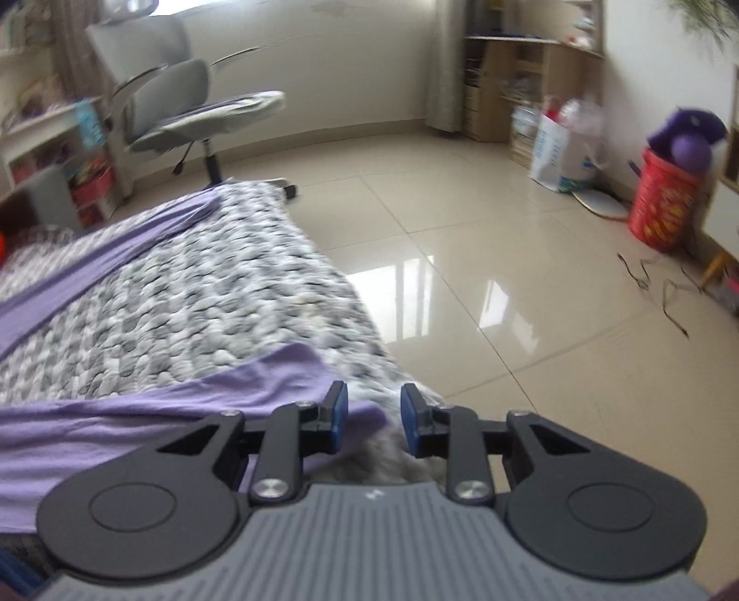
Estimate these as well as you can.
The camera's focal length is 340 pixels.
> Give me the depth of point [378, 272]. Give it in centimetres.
Roughly 93 centimetres from the viewpoint.
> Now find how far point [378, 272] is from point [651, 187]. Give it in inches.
approx 40 inches
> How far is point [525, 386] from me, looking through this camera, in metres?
Close to 0.63 metres.
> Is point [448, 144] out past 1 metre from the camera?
Yep.
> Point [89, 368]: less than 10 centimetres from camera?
Nope.
